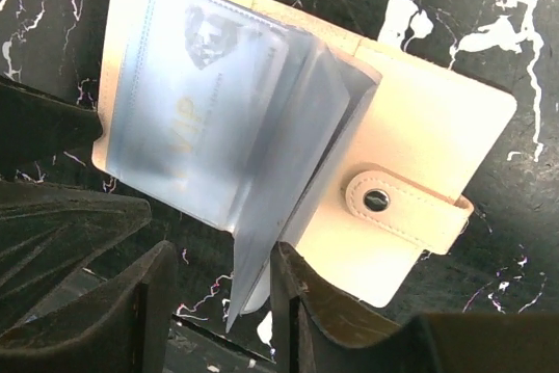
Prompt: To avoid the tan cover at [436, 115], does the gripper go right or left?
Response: Left

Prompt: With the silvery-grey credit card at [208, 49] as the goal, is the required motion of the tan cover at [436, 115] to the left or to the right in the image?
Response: Left

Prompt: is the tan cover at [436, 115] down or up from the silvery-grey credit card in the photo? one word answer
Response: Down

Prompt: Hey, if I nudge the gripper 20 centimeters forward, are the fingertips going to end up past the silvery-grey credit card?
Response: Yes

